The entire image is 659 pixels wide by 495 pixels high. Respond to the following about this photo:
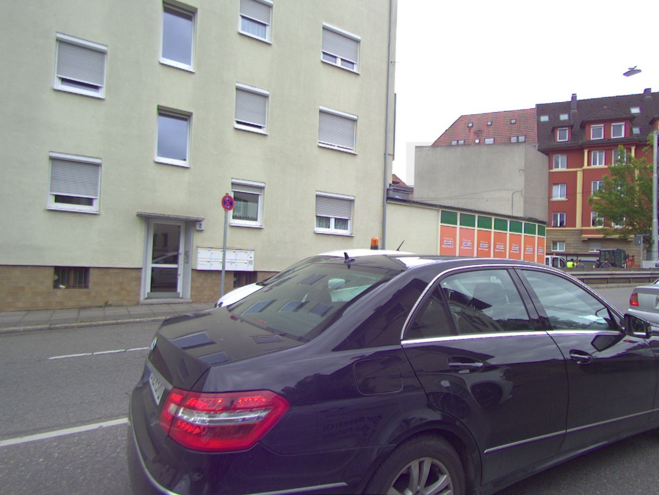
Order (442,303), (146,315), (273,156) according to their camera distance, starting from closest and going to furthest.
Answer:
(442,303), (146,315), (273,156)

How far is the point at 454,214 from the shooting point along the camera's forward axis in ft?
57.6

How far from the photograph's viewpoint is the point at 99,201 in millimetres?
10994

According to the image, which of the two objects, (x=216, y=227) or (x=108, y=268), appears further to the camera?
(x=216, y=227)

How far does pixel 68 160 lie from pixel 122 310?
4.10 m

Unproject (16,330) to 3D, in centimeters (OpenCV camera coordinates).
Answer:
(-601, 154, 809)

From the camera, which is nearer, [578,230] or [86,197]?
[86,197]

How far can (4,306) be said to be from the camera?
10.0 m

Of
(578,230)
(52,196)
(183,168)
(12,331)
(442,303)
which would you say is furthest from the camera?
(578,230)

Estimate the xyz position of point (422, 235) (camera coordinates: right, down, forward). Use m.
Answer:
(3.92, -0.48, 16.78)

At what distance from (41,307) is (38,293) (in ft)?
1.30

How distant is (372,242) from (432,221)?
333cm

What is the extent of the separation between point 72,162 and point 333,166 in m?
7.77

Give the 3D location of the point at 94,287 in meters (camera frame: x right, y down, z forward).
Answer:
(-6.13, 1.00, 10.88)

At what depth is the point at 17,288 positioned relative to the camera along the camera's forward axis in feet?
33.1

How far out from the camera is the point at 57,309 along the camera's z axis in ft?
32.7

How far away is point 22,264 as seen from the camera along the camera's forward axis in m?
10.2

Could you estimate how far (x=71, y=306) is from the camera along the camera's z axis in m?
10.5

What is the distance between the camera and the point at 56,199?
10.7m

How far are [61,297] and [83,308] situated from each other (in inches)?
31.7

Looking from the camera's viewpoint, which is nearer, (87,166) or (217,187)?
(87,166)

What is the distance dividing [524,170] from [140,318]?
4853cm

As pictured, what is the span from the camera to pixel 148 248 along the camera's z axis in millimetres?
13854
